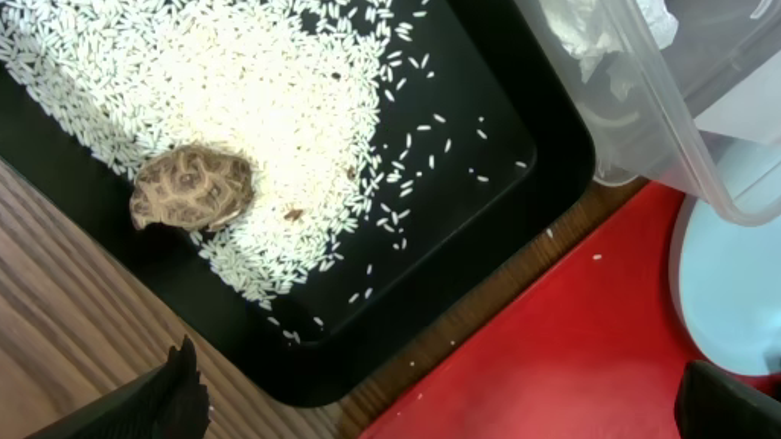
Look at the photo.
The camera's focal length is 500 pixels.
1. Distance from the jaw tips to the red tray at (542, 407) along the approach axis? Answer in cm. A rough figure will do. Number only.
15
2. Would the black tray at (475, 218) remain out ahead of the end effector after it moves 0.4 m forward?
Nope.
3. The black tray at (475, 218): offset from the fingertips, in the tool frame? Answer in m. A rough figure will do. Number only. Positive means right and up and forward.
[0.02, -0.05, 0.17]
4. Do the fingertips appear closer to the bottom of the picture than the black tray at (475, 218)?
Yep.
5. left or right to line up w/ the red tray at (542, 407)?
right
